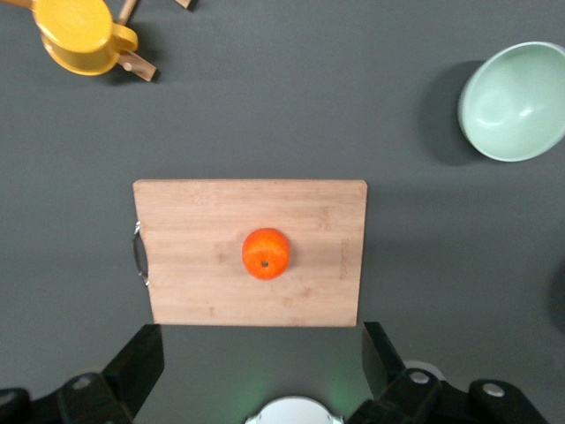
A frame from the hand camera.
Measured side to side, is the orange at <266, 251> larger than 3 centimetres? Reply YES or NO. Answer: YES
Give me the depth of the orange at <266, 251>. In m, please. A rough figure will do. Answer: about 0.45 metres
